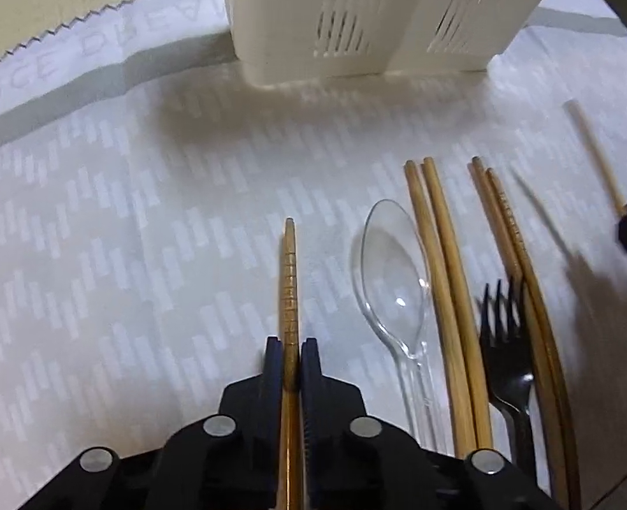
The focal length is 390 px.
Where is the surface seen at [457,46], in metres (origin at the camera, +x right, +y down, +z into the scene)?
(0.069, -0.098, 0.158)

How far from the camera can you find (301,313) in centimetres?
14.2

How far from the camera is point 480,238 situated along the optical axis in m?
0.159

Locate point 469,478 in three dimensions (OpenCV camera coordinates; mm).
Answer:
(31, 44, 64)

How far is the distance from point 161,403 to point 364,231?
0.101 m

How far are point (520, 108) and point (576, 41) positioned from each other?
0.119 m

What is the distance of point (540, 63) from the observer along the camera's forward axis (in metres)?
0.195

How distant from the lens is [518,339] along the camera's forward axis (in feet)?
0.484

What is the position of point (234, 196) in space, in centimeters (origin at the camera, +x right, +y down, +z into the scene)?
(-3.1, -2.3, 15.1)

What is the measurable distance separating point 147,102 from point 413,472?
17.3 centimetres

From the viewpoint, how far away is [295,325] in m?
0.138

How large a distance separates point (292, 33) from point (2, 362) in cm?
17.9

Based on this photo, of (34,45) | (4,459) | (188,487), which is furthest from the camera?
(34,45)

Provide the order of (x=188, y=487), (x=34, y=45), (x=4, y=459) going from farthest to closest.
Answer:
1. (x=34, y=45)
2. (x=4, y=459)
3. (x=188, y=487)

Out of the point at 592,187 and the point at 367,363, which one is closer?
the point at 367,363

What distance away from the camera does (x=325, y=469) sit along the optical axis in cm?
7.1

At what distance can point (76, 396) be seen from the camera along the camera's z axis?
124 mm

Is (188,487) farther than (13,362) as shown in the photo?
No

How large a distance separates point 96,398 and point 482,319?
15.6 cm

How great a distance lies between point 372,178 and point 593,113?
0.169m

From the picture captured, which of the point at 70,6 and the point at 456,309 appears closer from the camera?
the point at 456,309

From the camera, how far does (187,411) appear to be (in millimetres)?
129

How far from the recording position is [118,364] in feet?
0.425
